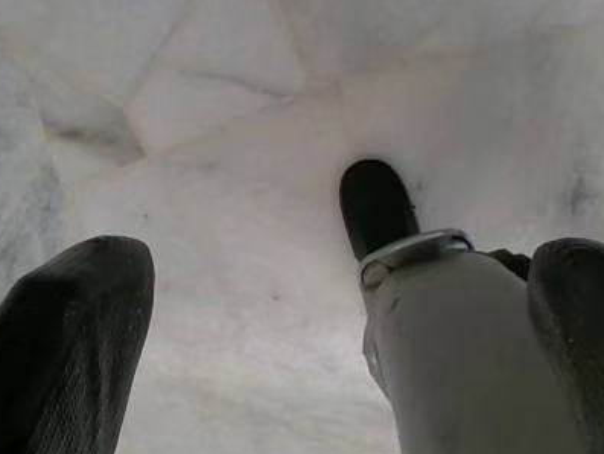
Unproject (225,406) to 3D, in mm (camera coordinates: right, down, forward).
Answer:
(-85, 201, 699)

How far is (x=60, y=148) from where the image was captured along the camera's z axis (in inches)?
26.99

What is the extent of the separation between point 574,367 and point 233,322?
0.61 meters

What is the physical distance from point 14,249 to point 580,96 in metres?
0.64

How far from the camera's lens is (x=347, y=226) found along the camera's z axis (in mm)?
659

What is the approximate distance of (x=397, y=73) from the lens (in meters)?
0.64

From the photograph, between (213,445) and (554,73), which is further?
(213,445)

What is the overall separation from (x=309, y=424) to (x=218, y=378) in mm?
113

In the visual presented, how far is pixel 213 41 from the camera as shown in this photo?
25.74 inches

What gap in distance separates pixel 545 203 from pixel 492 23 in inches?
7.57

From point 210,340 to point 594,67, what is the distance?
49.5cm

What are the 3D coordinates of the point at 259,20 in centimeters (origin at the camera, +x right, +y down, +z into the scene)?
(-4.5, -21.7, 64.6)

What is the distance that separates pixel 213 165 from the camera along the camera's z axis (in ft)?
2.19

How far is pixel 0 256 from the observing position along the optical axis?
0.71 metres

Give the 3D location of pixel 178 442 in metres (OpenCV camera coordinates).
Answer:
(-0.140, 0.245, 0.709)

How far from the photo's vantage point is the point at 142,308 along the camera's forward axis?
0.10 metres

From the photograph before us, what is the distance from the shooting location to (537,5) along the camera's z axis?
0.62 meters

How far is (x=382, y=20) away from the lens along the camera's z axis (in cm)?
63.5

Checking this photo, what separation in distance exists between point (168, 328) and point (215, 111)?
0.804ft
